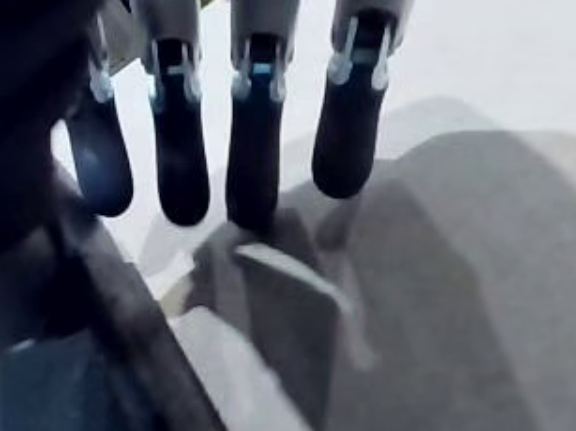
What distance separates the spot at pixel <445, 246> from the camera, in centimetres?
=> 12.9 centimeters
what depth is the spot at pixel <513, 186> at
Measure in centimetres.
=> 13.3 centimeters
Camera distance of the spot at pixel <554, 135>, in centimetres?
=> 13.9 centimeters
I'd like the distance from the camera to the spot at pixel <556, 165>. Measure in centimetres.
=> 13.3 centimeters
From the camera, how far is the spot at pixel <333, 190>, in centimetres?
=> 14.4 centimeters
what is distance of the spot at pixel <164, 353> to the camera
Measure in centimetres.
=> 9.2 centimeters
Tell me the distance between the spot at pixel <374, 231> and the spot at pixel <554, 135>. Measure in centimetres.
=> 4.2 centimeters
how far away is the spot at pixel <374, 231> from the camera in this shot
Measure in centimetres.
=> 14.1 centimeters
